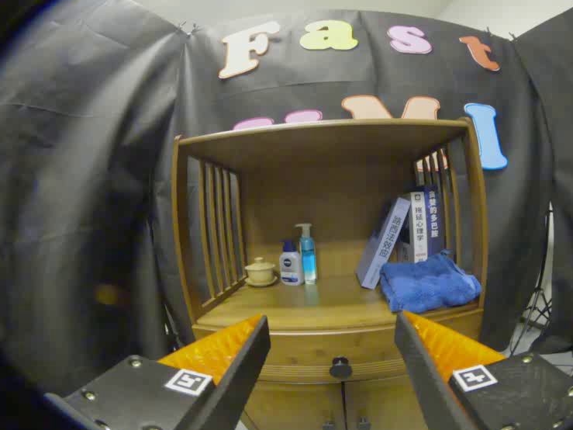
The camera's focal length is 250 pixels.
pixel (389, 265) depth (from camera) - 23.0in
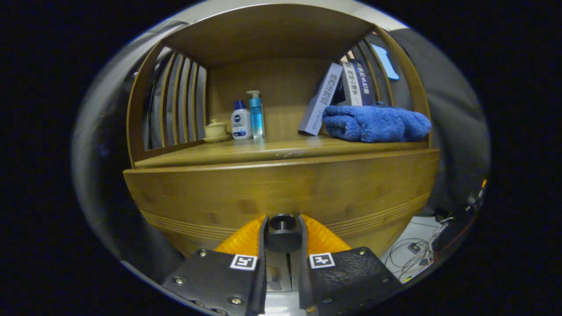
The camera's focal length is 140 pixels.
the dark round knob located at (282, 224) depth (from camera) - 5.1in
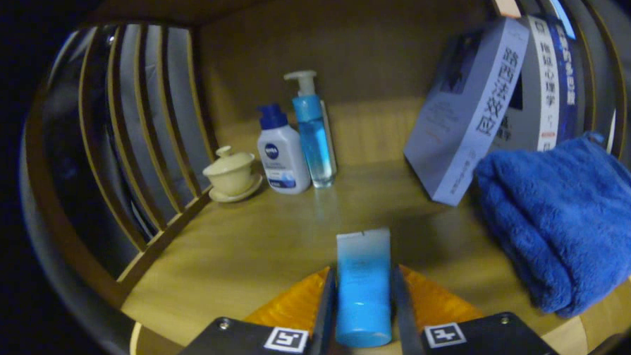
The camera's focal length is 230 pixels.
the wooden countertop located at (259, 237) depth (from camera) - 9.1in
